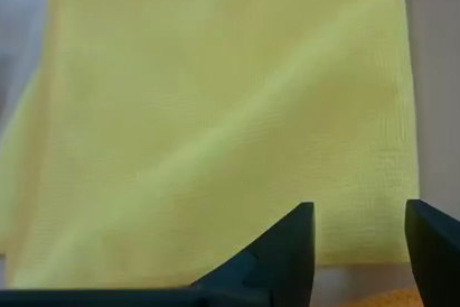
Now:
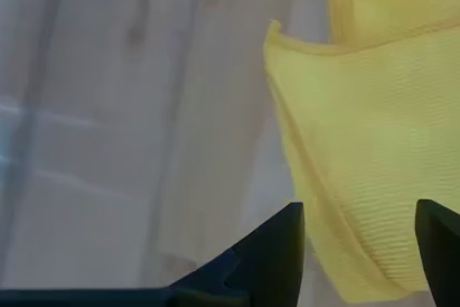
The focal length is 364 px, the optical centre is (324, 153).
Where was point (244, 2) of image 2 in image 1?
out of view
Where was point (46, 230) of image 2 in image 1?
out of view
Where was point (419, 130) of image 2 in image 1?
out of view
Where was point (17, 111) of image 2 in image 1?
out of view
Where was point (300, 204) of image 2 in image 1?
on the gripper
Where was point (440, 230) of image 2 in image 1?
on the gripper
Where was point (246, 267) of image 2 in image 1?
on the gripper
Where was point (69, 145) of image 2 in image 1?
out of view
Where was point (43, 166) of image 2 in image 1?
out of view
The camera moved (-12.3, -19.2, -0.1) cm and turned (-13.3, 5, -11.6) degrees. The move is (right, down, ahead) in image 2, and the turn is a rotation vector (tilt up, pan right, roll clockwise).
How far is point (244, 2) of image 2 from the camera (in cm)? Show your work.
In image 1: out of view, so can't triangulate
Depth by eye ≈ 18.2 cm
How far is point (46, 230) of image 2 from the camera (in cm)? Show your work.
In image 1: out of view, so can't triangulate
Depth by eye ≈ 18.1 cm
